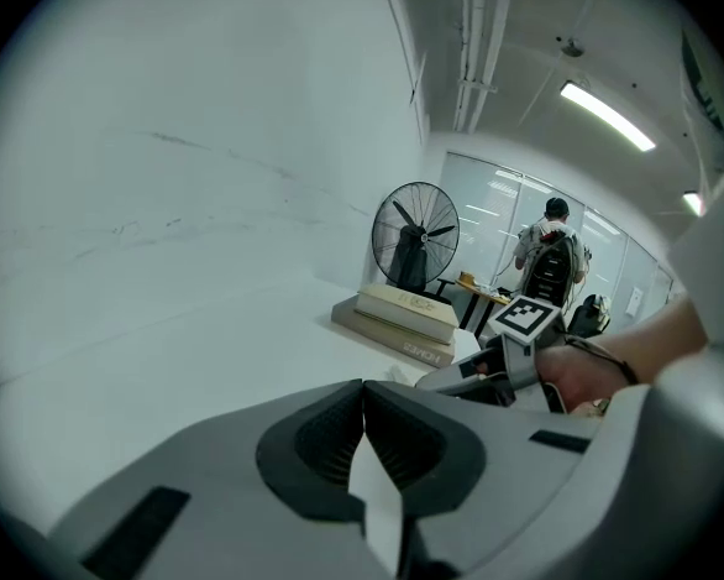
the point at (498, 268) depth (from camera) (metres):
2.21
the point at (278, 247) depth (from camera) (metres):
0.49
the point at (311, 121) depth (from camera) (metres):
0.40
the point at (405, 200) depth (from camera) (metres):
1.23
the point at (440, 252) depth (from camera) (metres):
1.48
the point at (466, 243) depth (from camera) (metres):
2.31
